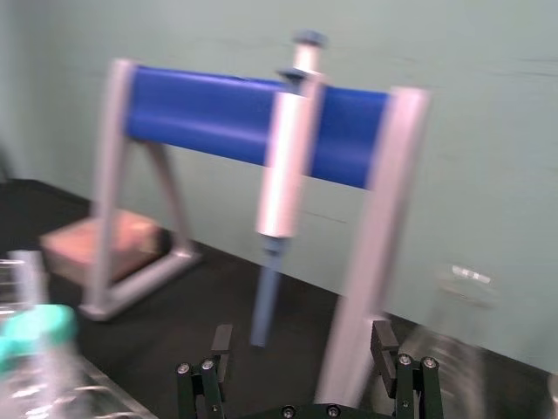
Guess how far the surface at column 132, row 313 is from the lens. 40.8 cm
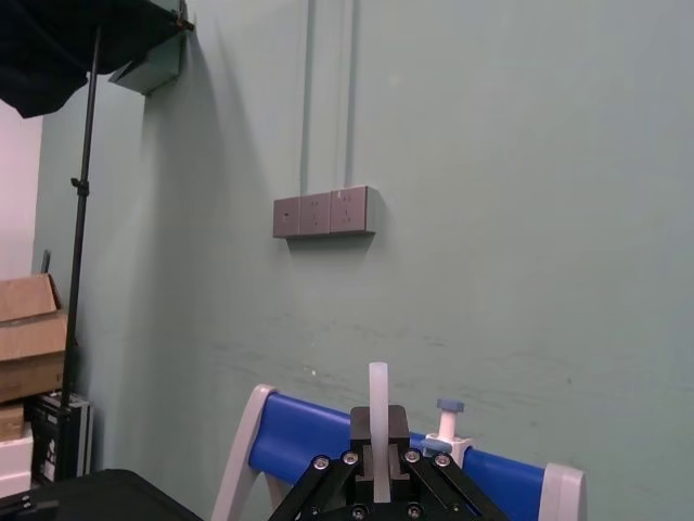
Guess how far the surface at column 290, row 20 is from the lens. 104.8 cm
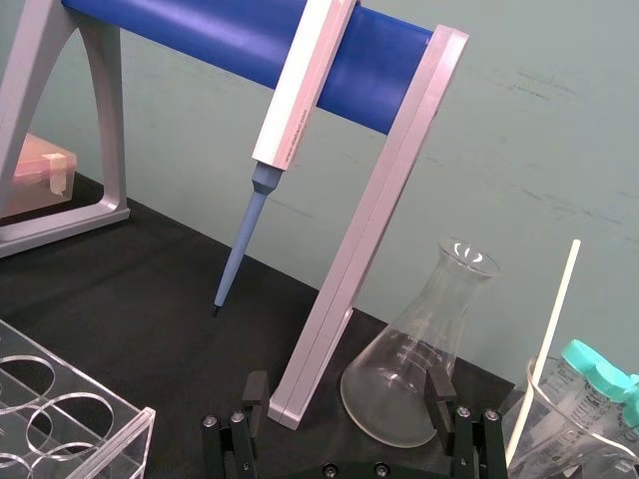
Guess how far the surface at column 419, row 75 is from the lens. 23.7 cm
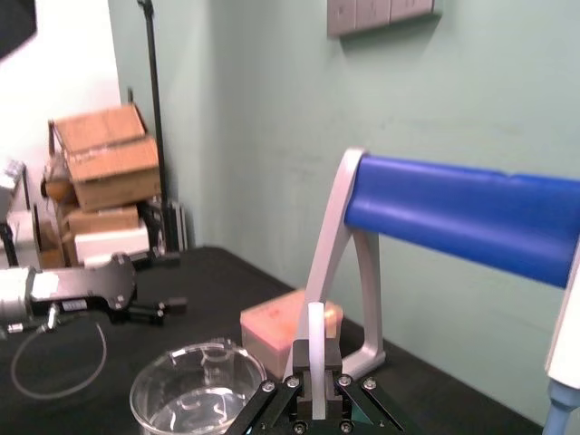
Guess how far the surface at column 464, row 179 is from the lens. 27.0 cm
